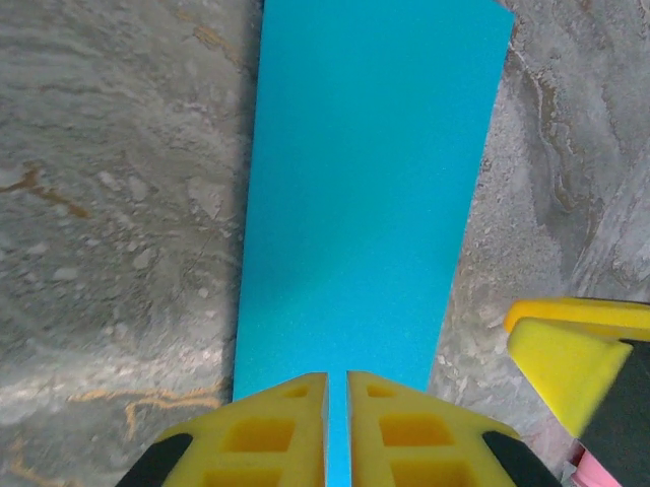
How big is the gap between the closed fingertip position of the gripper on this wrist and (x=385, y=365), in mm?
72

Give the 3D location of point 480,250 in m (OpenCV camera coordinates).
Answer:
(0.066, 0.003, 0.174)

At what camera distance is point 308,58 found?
0.102 meters

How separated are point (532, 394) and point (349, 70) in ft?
0.817

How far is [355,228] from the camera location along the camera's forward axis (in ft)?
0.423

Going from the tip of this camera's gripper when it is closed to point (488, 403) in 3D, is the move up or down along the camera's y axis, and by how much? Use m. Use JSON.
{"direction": "down", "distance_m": 0.057}

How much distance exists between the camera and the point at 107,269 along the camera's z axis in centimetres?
9.1

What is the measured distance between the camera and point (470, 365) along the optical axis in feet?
0.662

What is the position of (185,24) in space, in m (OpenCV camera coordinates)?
(-0.031, -0.047, 0.084)

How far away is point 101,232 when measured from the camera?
0.088 meters

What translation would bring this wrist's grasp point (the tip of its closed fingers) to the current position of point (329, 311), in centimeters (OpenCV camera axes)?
(-0.1, -1.2, 4.1)

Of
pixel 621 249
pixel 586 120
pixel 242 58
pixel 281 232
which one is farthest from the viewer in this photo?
pixel 621 249

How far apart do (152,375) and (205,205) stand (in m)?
0.048

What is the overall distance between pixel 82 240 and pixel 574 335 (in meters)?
0.146

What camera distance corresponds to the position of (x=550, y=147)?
0.181 metres

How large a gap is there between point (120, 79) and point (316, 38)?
1.91 inches

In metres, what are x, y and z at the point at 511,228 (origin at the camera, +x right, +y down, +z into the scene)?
(0.084, -0.007, 0.183)

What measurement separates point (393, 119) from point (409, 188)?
0.082ft

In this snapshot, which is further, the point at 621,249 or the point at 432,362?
the point at 621,249

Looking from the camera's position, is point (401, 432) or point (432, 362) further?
point (432, 362)

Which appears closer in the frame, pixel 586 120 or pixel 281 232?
pixel 281 232

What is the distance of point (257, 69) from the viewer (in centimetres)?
9.6

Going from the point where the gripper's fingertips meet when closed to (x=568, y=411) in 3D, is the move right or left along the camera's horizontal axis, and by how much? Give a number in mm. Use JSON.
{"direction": "right", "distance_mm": 76}

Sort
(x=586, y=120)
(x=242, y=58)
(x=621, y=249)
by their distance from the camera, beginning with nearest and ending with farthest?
(x=242, y=58), (x=586, y=120), (x=621, y=249)

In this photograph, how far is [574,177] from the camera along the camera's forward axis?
20.3 centimetres

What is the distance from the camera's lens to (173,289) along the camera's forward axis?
0.101 meters

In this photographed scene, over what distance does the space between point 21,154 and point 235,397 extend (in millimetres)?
85
